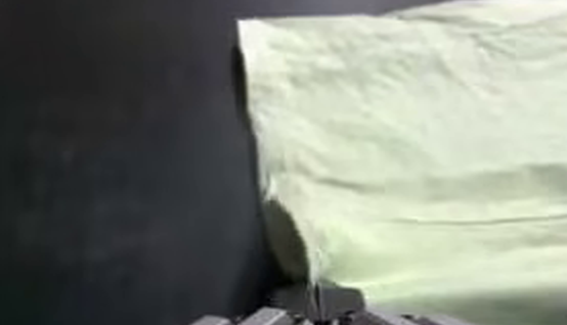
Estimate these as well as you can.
1. Estimate how far point (127, 260) lies from point (394, 146) in the physical scene.
[1] 7.1cm
[2] 14.0cm
2
2. Need the farther of point (516, 121) and point (60, 285) from the camera.
[1] point (60, 285)
[2] point (516, 121)
2
3. in the picture how much farther away point (525, 5) is than point (127, 260)
[1] 7.3cm
[2] 30.4cm
[3] 61.9cm
[4] 14.9cm
4
4. Taking depth into account, what's the distance between point (99, 95) and point (525, 5)?
[1] 54.4cm
[2] 28.3cm
2
5. Estimate the distance between the camera and point (99, 95).
[1] 72.9cm
[2] 40.7cm
2
